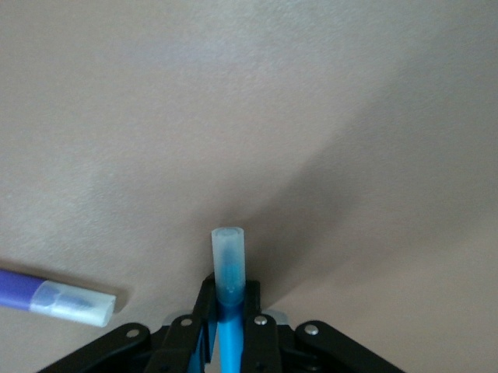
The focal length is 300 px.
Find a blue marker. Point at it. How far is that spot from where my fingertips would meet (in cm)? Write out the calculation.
Where the fingertips would meet: pixel (230, 297), depth: about 16.4 cm
Blue marker: pixel (227, 238), depth: about 13.3 cm
Ahead = object depth - fingertip depth = 13.3 - 16.4 = -3.1 cm
Right of the fingertips: about 0.1 cm
Down from the fingertips: about -3.7 cm
Total distance = sqrt(ahead^2 + right^2 + down^2) = sqrt((-3.1)^2 + 0.1^2 + (-3.7)^2) = 4.8 cm
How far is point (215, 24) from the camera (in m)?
0.128
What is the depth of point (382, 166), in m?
0.144
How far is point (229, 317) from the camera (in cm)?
14.0
